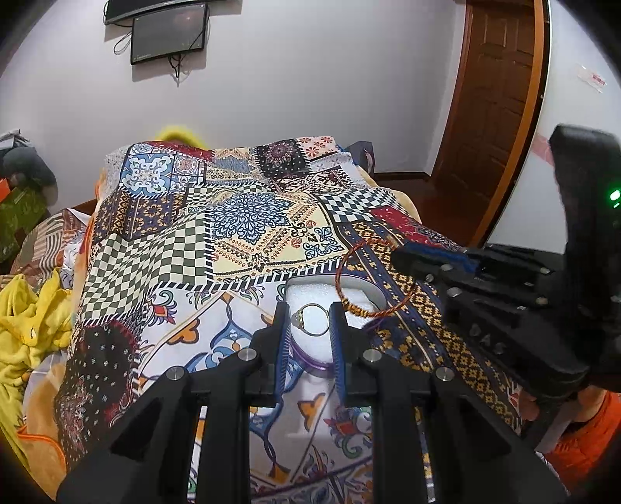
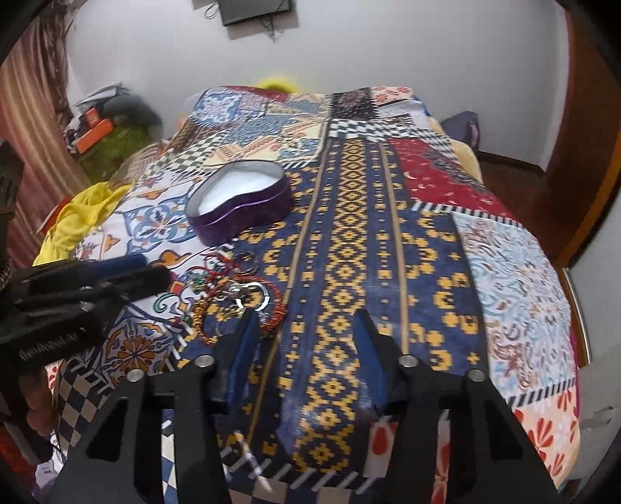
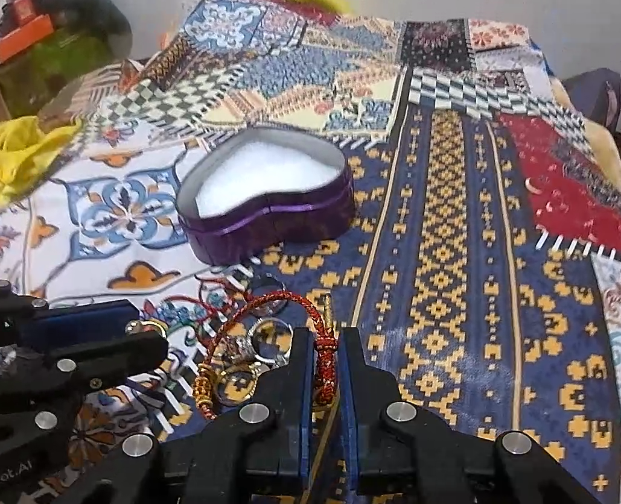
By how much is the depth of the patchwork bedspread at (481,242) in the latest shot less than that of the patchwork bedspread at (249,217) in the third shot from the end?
5.7 in
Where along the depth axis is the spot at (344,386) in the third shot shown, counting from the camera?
3.6 in
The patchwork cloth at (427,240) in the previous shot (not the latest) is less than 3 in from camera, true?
no
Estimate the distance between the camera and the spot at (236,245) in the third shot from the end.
11.6 in
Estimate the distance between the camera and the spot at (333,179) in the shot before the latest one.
9.4 in
